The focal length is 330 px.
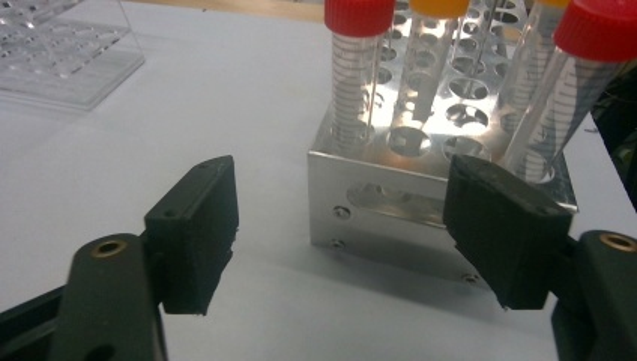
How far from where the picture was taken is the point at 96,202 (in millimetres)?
207

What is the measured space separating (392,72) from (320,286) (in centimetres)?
11.9

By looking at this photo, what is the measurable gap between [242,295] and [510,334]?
0.133 metres

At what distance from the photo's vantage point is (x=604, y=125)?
117.2cm

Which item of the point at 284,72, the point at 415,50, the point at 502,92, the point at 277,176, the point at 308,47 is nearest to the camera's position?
the point at 415,50

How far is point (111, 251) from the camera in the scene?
0.066 m

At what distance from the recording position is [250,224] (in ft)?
0.647

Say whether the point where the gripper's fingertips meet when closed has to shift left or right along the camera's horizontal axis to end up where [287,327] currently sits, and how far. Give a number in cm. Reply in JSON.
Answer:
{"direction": "left", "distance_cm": 2.4}

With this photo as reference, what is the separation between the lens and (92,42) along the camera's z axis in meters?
0.263

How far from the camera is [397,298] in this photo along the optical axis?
0.552ft

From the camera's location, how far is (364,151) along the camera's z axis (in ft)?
0.441

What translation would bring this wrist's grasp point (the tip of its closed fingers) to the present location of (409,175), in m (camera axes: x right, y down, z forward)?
(0.027, -0.009, 0.015)

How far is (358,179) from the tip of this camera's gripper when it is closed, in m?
0.027

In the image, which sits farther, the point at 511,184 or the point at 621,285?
the point at 511,184

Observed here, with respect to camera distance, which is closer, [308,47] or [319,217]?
[319,217]

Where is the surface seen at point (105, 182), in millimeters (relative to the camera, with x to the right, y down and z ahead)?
(-142, 2, 217)

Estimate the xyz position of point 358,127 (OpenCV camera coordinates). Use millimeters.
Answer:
(17, -22, 136)

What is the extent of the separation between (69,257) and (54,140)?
0.114 m

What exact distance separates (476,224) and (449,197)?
0.012m

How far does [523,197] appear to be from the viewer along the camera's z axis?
74 mm

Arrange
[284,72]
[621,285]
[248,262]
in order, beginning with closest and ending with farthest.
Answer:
1. [621,285]
2. [248,262]
3. [284,72]

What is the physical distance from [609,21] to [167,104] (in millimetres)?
278

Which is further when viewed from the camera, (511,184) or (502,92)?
(502,92)

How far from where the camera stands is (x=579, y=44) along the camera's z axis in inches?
3.42

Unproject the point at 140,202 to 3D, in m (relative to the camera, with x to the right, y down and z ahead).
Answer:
(-0.113, 0.014, 0.207)

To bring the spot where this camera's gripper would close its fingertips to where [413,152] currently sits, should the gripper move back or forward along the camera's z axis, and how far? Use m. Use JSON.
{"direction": "forward", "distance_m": 0.021}

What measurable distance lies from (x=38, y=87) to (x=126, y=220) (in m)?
0.169
